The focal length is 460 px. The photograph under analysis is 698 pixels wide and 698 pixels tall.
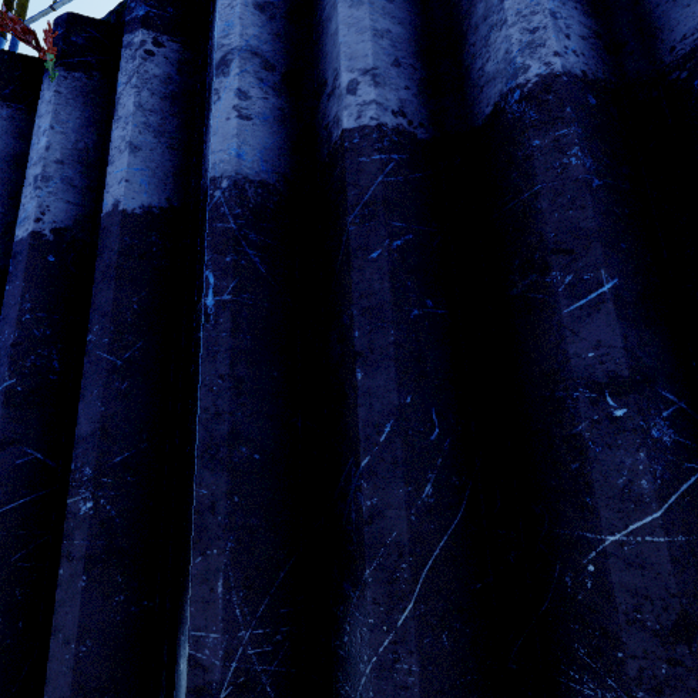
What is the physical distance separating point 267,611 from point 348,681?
0.26 meters

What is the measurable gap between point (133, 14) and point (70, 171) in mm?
736

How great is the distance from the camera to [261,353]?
4.54ft

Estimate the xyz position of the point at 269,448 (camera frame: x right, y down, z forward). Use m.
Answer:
(-0.23, 0.28, 1.32)

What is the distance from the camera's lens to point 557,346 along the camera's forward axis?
104 centimetres

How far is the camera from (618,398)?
3.12 ft

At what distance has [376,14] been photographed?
146cm

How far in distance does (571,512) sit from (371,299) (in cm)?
67

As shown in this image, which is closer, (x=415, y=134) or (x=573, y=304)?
(x=573, y=304)

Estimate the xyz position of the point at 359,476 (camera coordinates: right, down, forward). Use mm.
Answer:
(26, 312, 1128)

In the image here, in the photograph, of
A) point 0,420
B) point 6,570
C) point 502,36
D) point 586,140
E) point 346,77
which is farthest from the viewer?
point 0,420

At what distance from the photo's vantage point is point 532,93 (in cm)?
118

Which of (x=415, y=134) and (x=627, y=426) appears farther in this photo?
(x=415, y=134)

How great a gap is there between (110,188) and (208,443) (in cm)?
111

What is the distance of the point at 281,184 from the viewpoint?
1.56 m

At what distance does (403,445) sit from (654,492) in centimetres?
51

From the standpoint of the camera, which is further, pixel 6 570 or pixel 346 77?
pixel 6 570

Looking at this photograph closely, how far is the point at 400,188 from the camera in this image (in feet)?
4.29

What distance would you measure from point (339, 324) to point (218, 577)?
743 mm

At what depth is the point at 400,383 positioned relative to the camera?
3.75 ft

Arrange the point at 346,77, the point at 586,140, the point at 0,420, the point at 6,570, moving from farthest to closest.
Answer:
the point at 0,420, the point at 6,570, the point at 346,77, the point at 586,140

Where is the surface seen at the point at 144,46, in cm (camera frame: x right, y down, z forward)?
(-86, -128, 189)

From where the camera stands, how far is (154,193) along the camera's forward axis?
174 cm
